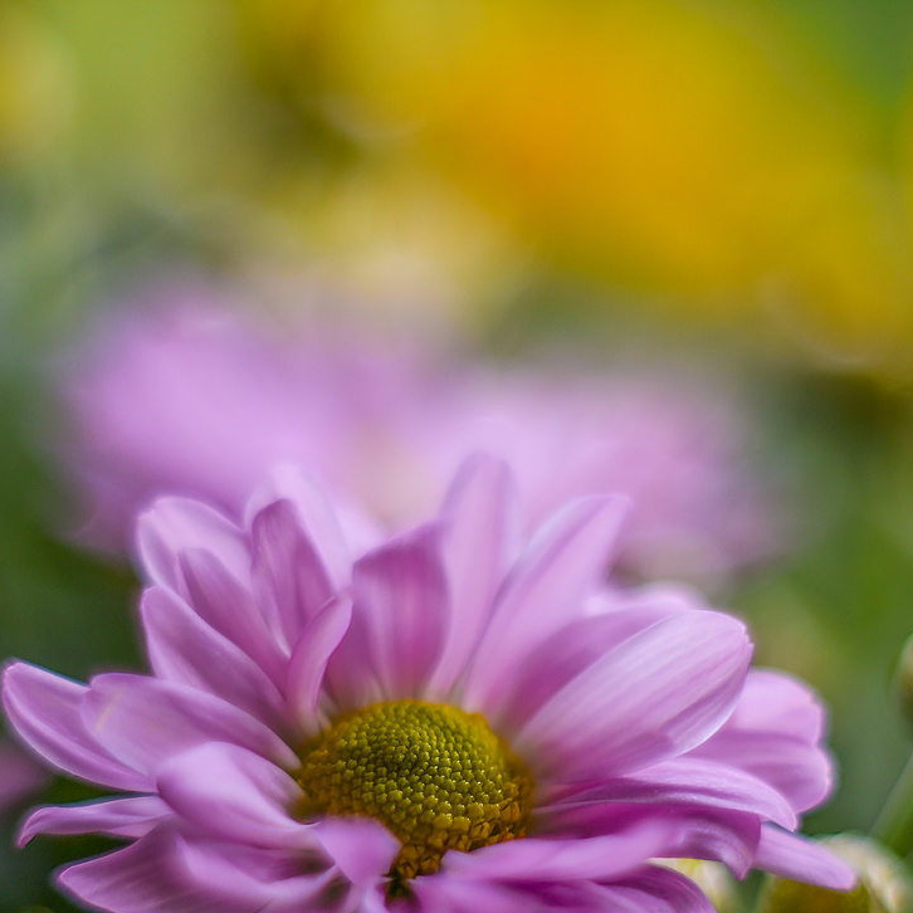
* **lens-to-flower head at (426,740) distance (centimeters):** 13
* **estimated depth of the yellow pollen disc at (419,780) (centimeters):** 13
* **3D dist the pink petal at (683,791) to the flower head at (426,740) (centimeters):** 2
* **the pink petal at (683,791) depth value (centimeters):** 12
